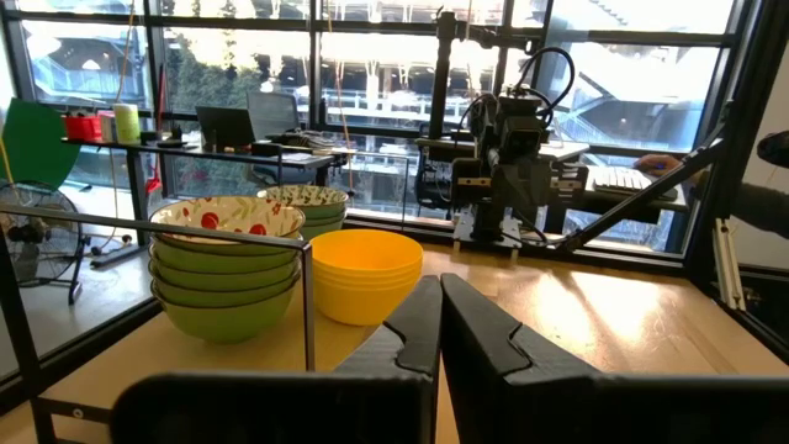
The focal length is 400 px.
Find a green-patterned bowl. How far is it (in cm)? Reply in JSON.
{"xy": [190, 260], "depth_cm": 29.2}
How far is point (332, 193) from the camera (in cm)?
56.3
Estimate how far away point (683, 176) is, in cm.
64.5
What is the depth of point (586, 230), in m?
0.711
